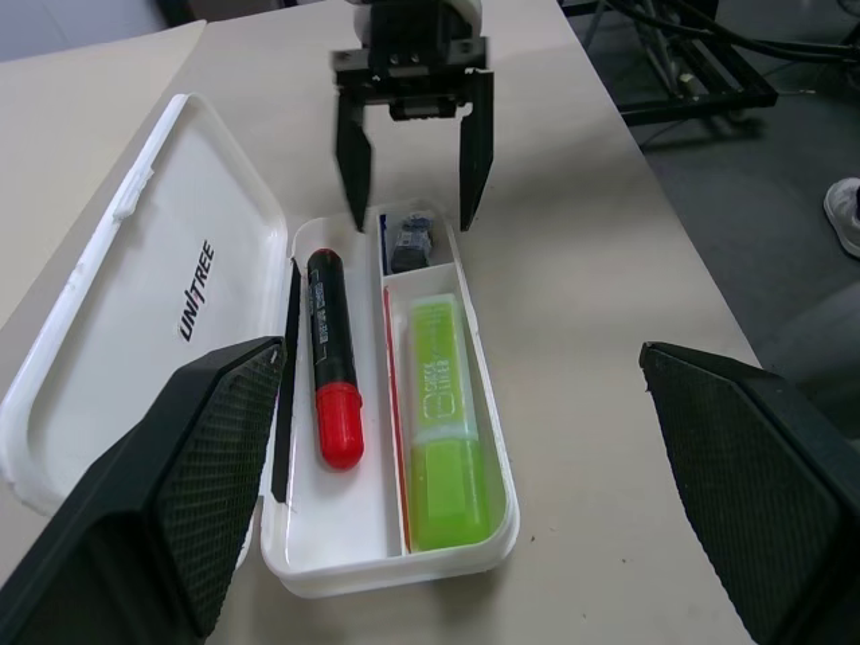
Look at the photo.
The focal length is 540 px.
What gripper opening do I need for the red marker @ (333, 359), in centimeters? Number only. 1.7
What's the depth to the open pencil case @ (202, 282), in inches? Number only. 8.1
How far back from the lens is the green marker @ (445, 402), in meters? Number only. 0.207
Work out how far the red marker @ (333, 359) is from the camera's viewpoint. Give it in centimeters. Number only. 22.3
